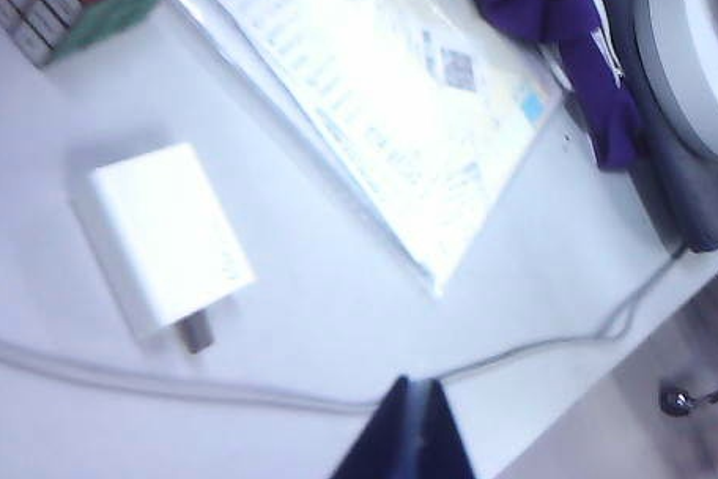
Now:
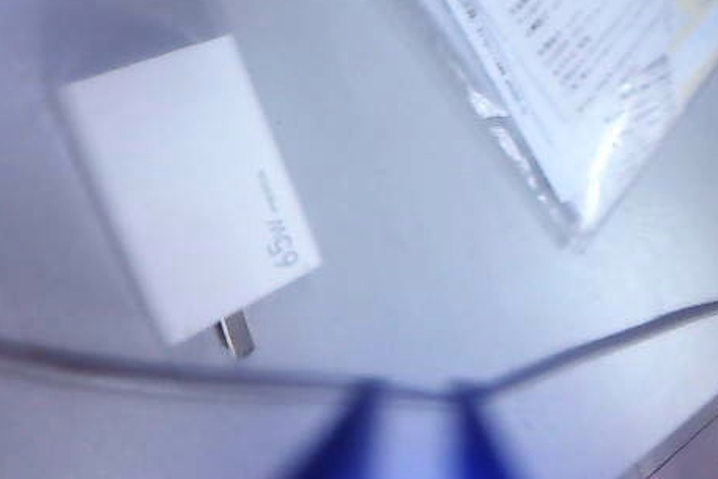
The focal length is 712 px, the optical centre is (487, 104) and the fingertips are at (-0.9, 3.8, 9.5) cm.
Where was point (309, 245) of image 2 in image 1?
[247, 268]
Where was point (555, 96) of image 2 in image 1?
[401, 189]
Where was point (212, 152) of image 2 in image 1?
[183, 209]
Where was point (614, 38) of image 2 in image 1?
[437, 151]
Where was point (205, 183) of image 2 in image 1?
[180, 227]
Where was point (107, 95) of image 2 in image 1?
[119, 173]
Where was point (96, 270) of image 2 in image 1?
[99, 306]
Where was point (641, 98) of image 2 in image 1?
[463, 190]
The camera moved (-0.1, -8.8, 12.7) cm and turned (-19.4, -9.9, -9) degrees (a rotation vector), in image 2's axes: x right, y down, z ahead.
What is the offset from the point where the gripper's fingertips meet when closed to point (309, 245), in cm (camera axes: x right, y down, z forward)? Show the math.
Same point in image 1: (247, 268)
Lens distortion: small
With the camera's turn undone = (247, 268) rotated by (19.4, 9.9, 9) degrees = (377, -6)
Parallax in y = -6 - 245 = -251 px
Pixels from centre = -6 - 104 = -110 px
Depth = (focal length * move down - pixels from centre * move ahead) / parallax = (712 * (-8.8) - (-110) * 12.7) / (-251) = (-6265.6 - (-1397)) / (-251) = -4868.6 / (-251) = 19.4 cm
Right of the camera = (x - centre x) * depth / focal length = (309 - 487) * 19.4 / 712 = -4.8 cm
Down from the camera = (y - centre y) * depth / focal length = (245 - 104) * 19.4 / 712 = 3.8 cm
From the fingertips = (right, down, depth) - fingertips = (-4.8, 3.8, 19.4) - (-0.9, 3.8, 9.5) = (-3.9, 0.0, 9.9) cm
Between the fingers? no
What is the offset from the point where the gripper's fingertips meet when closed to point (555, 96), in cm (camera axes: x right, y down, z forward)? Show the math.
Same point in image 1: (401, 189)
Lens distortion: small
With the camera's turn undone = (401, 189) rotated by (19.4, 9.9, 9) degrees = (532, -59)
Parallax in y = -59 - 96 = -155 px
Pixels from centre = -59 - 104 = -163 px
Depth = (focal length * move down - pixels from centre * move ahead) / parallax = (712 * (-8.8) - (-163) * 12.7) / (-155) = (-6265.6 - (-2070.1)) / (-155) = -4195.5 / (-155) = 27.1 cm
Right of the camera = (x - centre x) * depth / focal length = (555 - 487) * 27.1 / 712 = 2.6 cm
Down from the camera = (y - centre y) * depth / focal length = (96 - 104) * 27.1 / 712 = -0.3 cm
From the fingertips = (right, down, depth) - fingertips = (2.6, -0.3, 27.1) - (-0.9, 3.8, 9.5) = (3.5, -4.1, 17.6) cm
Between the fingers? no
